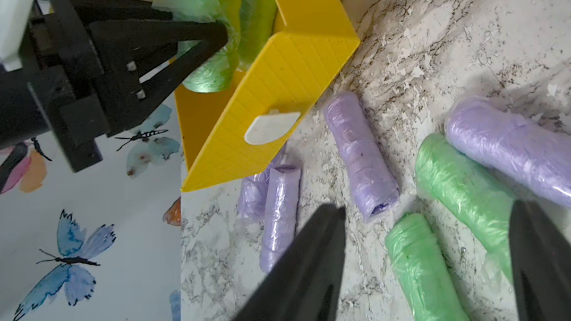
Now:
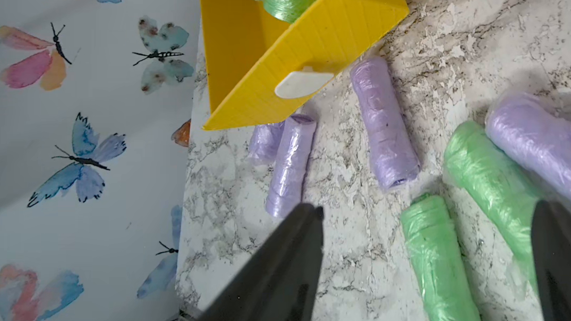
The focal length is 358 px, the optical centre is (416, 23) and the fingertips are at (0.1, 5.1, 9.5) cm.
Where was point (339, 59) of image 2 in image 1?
[303, 98]
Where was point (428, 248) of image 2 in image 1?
[412, 265]
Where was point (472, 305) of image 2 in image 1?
[463, 315]
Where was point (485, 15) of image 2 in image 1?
[436, 33]
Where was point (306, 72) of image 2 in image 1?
[272, 115]
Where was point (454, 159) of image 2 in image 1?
[423, 171]
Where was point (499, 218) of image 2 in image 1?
[469, 218]
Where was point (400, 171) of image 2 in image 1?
[379, 196]
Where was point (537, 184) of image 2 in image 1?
[500, 179]
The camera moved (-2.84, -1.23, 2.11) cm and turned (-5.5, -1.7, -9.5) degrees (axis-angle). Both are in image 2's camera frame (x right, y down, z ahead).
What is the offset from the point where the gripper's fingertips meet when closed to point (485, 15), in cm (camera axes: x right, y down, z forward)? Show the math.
Same point in image 1: (436, 33)
Lens distortion: small
Corrected for the turn = (436, 33) rotated by (5.5, 1.7, 9.5) degrees = (448, 3)
Disparity in x = 448 - 485 = -37 px
Pixels from centre = 448 - 416 = 32 px
Depth = (focal length * move right - pixels from centre * move ahead) / disparity = (358 * (-2.84) - 32 * 2.11) / (-37) = (-1016.72 - 67.52) / (-37) = -1084.24 / (-37) = 29.3 cm
Right of the camera = (x - centre x) * depth / focal length = (485 - 416) * 29.3 / 358 = 5.6 cm
Down from the camera = (y - centre y) * depth / focal length = (15 - 23) * 29.3 / 358 = -0.7 cm
From the fingertips = (right, down, depth) - fingertips = (5.6, -0.7, 29.3) - (0.1, 5.1, 9.5) = (5.5, -5.8, 19.8) cm
Between the fingers? no
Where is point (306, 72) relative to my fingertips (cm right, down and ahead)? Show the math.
Same point in image 1: (272, 115)
Lens distortion: small
Corrected for the turn = (272, 115) rotated by (5.5, 1.7, 9.5) degrees = (276, 55)
Disparity in x = 276 - 306 = -30 px
Pixels from centre = 276 - 416 = -140 px
Depth = (focal length * move right - pixels from centre * move ahead) / disparity = (358 * (-2.84) - (-140) * 2.11) / (-30) = (-1016.72 - (-295.4)) / (-30) = -721.32 / (-30) = 24.0 cm
Right of the camera ~ -7.4 cm
Down from the camera ~ 3.1 cm
From the fingertips = (right, down, depth) - fingertips = (-7.4, 3.1, 24.0) - (0.1, 5.1, 9.5) = (-7.5, -2.0, 14.5) cm
Between the fingers? no
